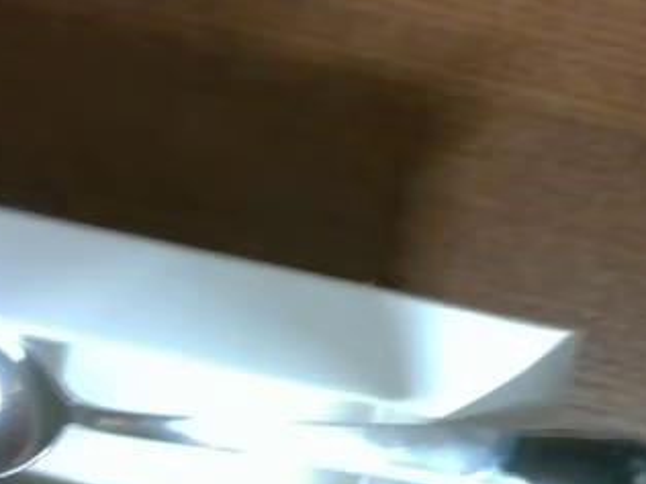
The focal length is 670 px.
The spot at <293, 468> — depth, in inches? 6.6 inches
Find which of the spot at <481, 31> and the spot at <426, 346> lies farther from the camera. the spot at <481, 31>
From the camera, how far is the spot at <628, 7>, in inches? 5.7 inches
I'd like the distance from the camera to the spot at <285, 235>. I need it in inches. 6.4 inches
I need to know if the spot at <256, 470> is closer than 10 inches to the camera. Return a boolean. true
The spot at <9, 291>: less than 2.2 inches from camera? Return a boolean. false
